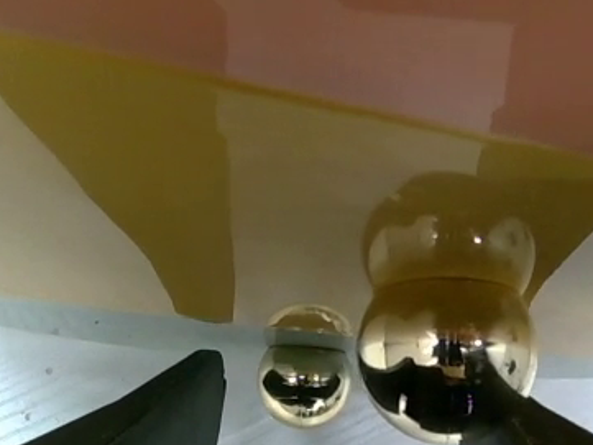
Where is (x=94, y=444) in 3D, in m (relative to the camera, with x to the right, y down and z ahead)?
(-0.028, 0.031, 0.090)

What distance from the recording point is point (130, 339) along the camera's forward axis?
0.658ft

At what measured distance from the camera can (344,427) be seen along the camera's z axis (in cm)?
20.8

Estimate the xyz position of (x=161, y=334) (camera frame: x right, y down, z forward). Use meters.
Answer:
(-0.041, 0.035, 0.201)

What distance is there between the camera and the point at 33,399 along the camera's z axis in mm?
192

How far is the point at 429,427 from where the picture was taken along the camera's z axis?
4.59 inches

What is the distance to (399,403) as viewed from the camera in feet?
0.39

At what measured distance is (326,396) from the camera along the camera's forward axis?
197 mm

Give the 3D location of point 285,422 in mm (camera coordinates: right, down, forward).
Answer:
(-4, 62, 197)

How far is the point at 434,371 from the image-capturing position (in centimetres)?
11.6

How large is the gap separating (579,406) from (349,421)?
0.298 feet

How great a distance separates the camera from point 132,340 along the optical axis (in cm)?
20.1

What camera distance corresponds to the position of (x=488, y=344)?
0.12m
